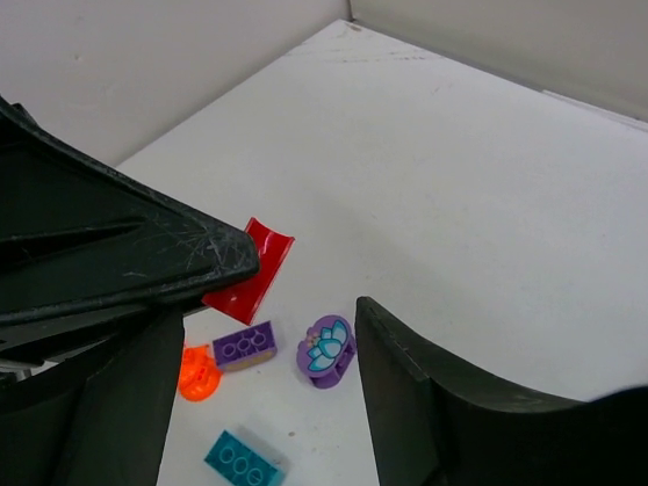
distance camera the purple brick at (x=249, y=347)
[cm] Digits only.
45
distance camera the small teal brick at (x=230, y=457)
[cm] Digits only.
39
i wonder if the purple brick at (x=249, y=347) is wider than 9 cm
No.
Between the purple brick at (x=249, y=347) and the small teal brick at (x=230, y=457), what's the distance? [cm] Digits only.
10
